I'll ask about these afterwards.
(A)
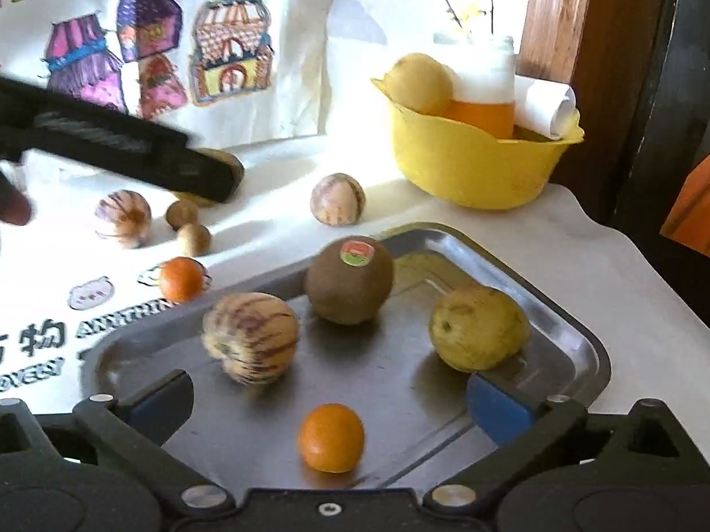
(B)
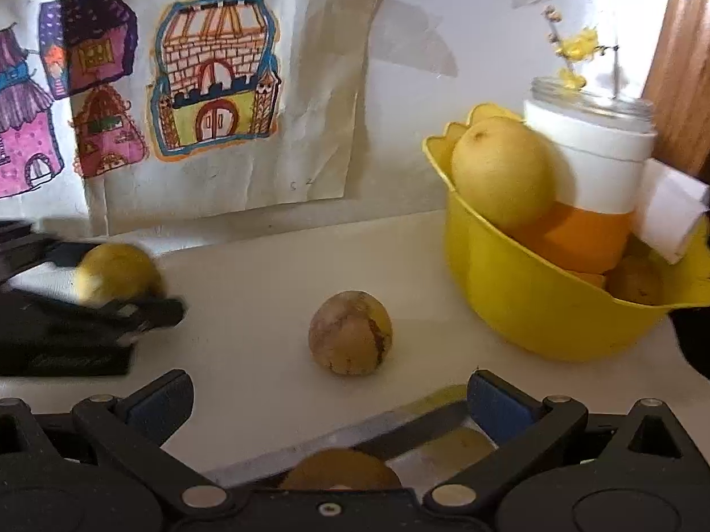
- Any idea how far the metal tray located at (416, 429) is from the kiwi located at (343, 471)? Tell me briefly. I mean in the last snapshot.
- Somewhere around 69 mm.
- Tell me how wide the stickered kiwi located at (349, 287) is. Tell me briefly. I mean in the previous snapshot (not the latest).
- 56 mm, roughly.
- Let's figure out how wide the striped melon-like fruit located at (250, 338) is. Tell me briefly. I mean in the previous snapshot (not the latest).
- Probably around 54 mm.
